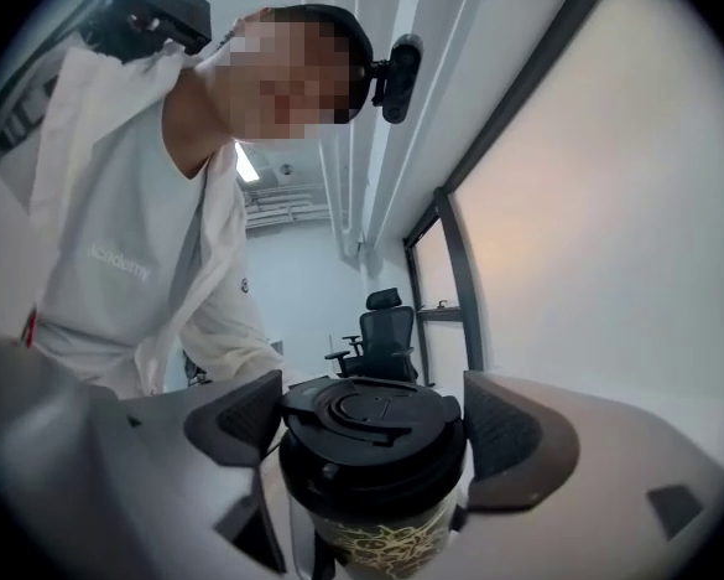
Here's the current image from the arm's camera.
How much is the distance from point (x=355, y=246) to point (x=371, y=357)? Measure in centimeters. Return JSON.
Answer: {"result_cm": 167.6}
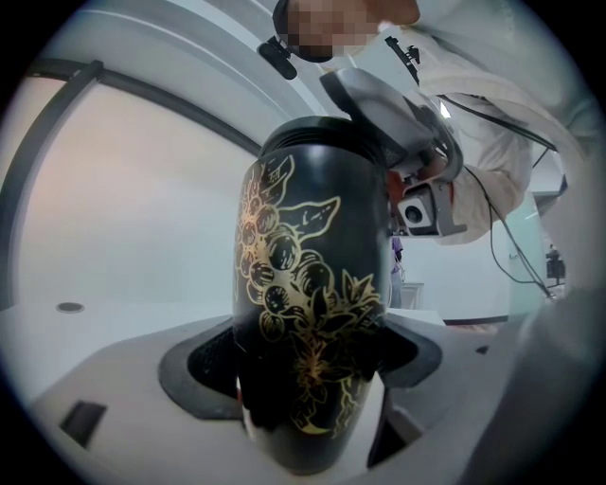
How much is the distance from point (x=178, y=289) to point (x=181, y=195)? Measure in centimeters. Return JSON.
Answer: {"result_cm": 48.4}
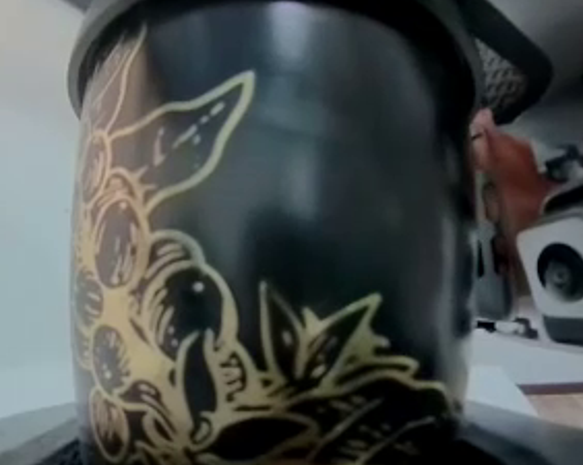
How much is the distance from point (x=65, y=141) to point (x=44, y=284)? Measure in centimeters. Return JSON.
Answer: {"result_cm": 40.6}
